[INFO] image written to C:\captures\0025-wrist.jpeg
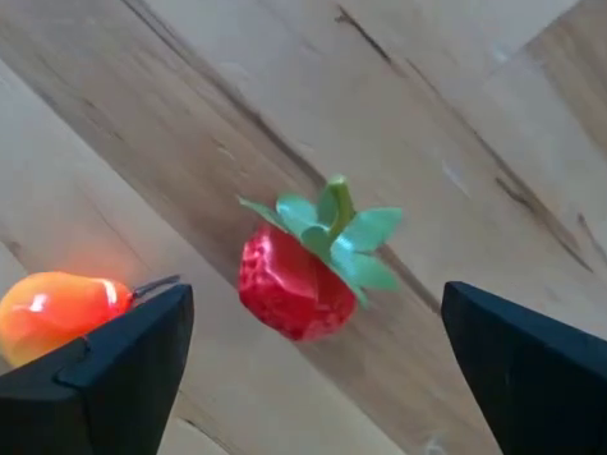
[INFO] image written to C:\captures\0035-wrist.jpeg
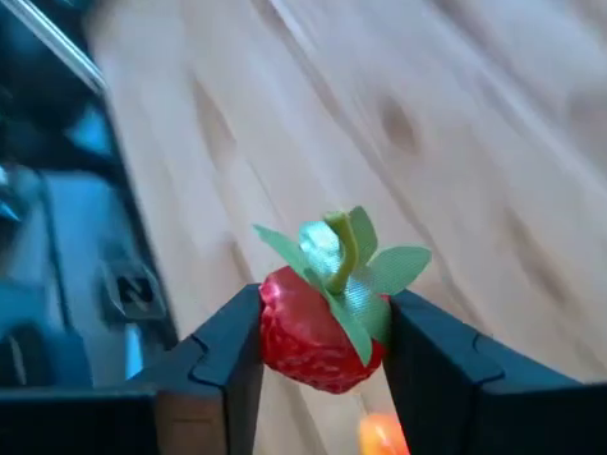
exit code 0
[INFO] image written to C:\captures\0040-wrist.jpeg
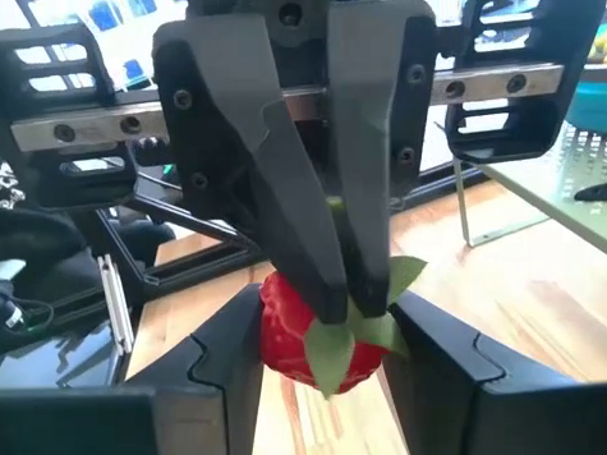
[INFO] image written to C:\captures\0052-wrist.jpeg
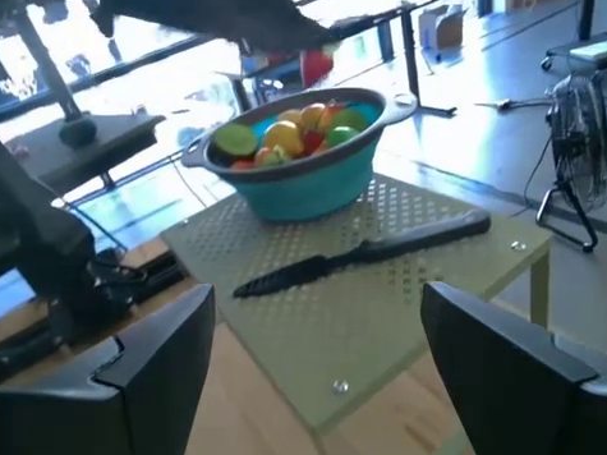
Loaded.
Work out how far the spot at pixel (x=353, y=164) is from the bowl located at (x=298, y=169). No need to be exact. 56 mm
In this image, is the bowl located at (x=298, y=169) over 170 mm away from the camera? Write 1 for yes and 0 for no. 1
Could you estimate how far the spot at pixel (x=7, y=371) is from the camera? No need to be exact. 556 mm
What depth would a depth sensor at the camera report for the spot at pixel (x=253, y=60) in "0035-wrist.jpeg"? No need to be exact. 365 mm
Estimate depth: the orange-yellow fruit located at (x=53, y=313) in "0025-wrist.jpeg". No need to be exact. 109 mm
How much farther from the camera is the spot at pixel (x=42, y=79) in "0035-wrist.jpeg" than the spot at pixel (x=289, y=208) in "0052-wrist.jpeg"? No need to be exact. 208 mm
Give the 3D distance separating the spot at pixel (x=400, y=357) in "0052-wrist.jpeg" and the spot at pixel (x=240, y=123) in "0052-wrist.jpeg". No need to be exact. 327 mm
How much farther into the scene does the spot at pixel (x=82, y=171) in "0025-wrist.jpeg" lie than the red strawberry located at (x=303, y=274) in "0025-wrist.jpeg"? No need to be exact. 20 mm
